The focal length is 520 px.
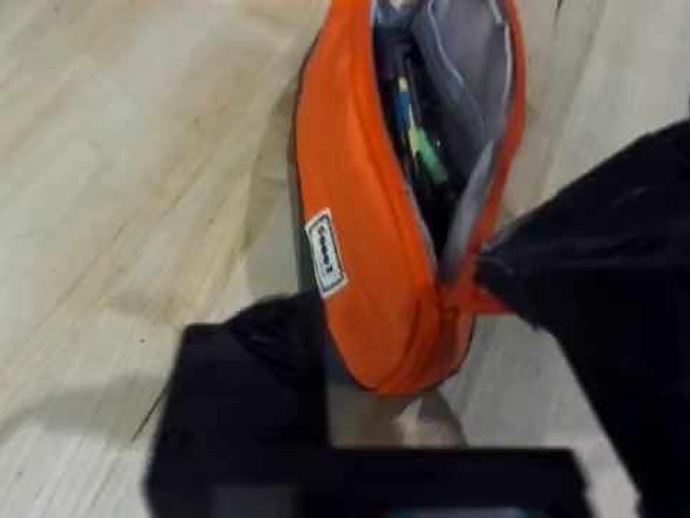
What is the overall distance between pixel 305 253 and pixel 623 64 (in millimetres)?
287

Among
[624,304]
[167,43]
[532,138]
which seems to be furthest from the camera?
[532,138]

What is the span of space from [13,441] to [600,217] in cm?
24.3

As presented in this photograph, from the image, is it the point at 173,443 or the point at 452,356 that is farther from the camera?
the point at 452,356

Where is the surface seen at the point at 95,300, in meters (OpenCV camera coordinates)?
(-0.121, 0.020, 0.248)

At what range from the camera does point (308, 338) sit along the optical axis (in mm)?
130

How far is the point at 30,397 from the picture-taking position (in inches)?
8.87

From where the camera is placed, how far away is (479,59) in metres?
0.26

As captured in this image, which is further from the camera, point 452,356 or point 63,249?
point 63,249

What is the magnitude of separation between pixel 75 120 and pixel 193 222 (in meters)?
0.09

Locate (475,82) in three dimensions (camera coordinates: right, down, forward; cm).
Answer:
(6.4, -8.8, 26.6)

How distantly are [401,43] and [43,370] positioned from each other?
254mm

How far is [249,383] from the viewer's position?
0.372 ft

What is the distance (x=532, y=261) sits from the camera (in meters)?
0.15

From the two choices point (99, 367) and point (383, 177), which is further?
point (99, 367)

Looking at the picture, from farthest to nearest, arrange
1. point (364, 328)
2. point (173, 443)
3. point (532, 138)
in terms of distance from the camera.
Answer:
point (532, 138) → point (364, 328) → point (173, 443)

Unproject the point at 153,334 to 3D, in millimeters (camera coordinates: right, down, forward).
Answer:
(-93, 36, 247)

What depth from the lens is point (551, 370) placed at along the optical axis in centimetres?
28.5

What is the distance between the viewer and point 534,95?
0.36 meters

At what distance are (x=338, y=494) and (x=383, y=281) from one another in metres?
0.12

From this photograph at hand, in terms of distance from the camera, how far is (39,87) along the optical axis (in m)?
0.29

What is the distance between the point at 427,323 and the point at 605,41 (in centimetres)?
32.5

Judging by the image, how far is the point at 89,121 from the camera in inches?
11.23
